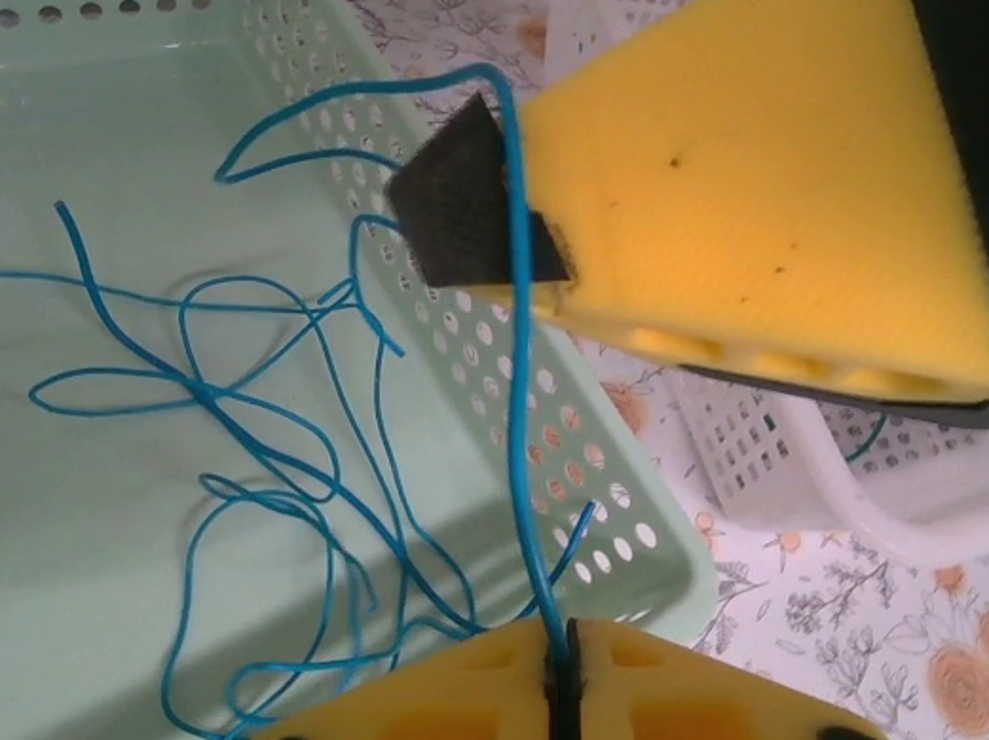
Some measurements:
Please estimate the fingertips' distance from the white basket at pixel column 805, row 486. Reply in plain English.
Answer: Distance from the claw tips to the white basket at pixel column 805, row 486 is estimated at 17.2 cm.
Sideways, where's the teal basket at pixel column 107, row 57 compared to the fingertips? Reply in plain English.
Answer: Taken left-right from the claw, the teal basket at pixel column 107, row 57 is located 19.3 cm left.
How far in the gripper's pointing direction does the teal basket at pixel column 107, row 57 lie beyond the fingertips? Reply in plain English.
Answer: Along the tool axis, the teal basket at pixel column 107, row 57 sits beyond the tool tip by 27.4 cm.
In image space from the wrist cam, does the gripper go up or down toward the teal basket at pixel column 107, row 57? Reply in plain English.
Answer: To point straight at the teal basket at pixel column 107, row 57, the robot's hand shifts in its camera picture up.
